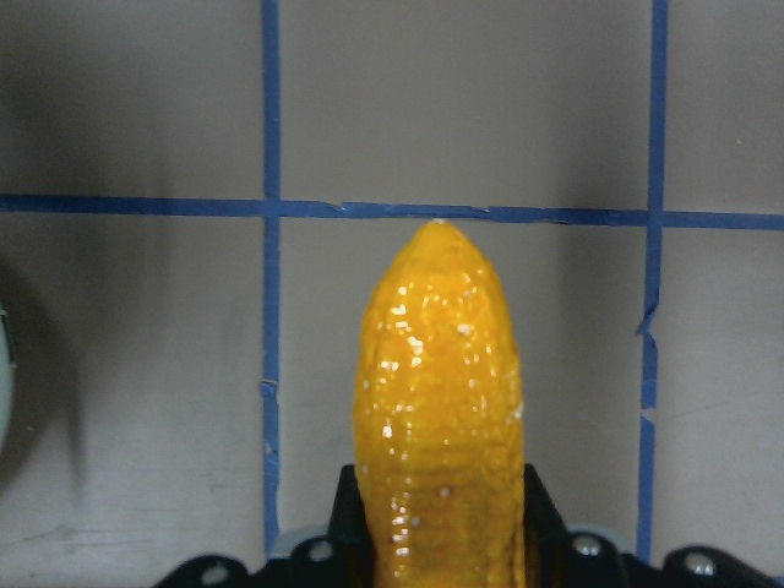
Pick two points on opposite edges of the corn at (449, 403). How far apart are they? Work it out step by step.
True size: about 4.0 cm
Edge pixels: (354, 405), (521, 403)
Apparent size = sqrt((521 - 354)^2 + (405 - 403)^2) = 167 px
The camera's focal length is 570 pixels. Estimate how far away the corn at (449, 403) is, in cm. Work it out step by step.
Depth = focal length * true size / apparent size = 570 * 4.0 / 167 = 13.7 cm
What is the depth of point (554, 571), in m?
0.11
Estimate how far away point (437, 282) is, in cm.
13.5
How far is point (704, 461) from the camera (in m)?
0.36
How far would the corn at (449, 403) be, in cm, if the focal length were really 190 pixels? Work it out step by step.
Depth = focal length * true size / apparent size = 190 * 4.0 / 167 = 4.6 cm
